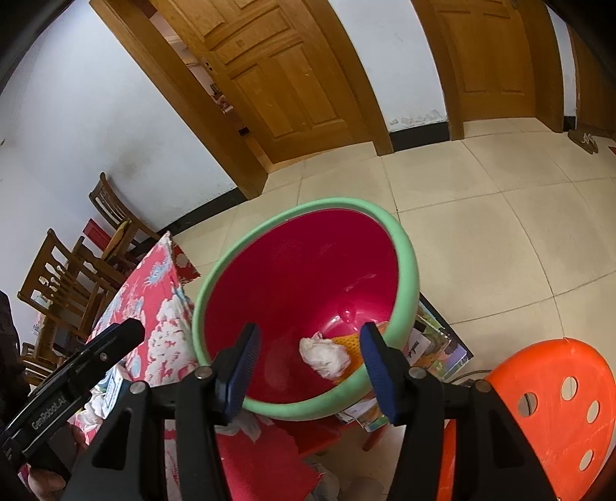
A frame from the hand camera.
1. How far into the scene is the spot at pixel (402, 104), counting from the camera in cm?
91.1
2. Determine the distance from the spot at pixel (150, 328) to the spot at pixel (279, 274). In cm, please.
21.5
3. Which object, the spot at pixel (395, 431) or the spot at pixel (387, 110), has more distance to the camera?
spot at pixel (387, 110)
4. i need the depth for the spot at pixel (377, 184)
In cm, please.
107.0
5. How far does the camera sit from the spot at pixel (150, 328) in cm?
28.0
